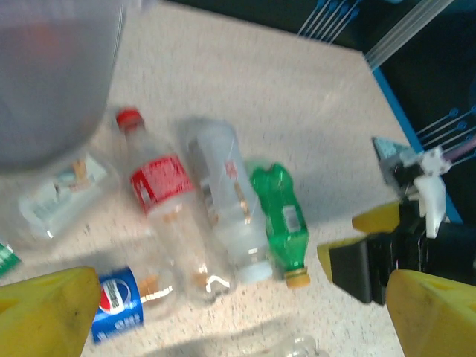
Operator: With pixel columns counted from the left edge, is the red cap at (129, 117)'s column minus the centre column negative or positive?
Robot: negative
Operator: Coming at the green bottle at (286, 228) from the side opposite the gripper: is that from the right or left in the image?
Robot: right
Operator: Suppose the green bottle at (286, 228) gets carried past the red cap at (129, 117) to its far side. Would it go right or left across the image?
Robot: left
